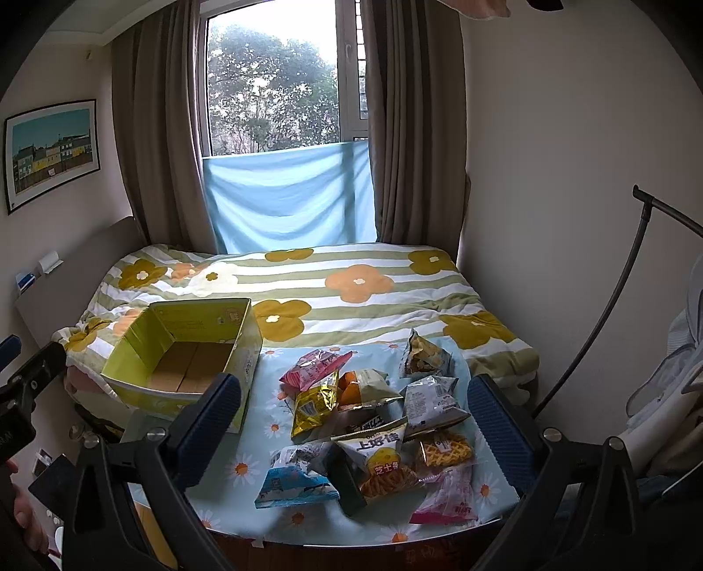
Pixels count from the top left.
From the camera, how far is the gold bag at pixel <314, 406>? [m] 0.393
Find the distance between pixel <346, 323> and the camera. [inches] 38.5
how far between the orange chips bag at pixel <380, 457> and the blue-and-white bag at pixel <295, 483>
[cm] 11.9
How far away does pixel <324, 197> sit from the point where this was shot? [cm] 159.8
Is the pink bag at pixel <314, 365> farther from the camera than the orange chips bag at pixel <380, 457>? Yes
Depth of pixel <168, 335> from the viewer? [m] 0.590
